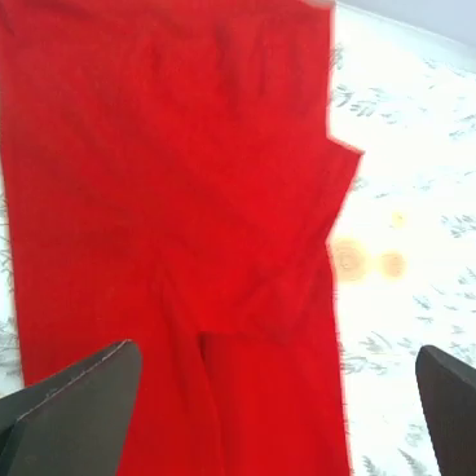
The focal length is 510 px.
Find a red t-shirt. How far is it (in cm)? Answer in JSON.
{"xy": [172, 238], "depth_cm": 34.0}
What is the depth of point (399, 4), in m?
0.40
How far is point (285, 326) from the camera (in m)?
0.36
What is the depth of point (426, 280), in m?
0.42
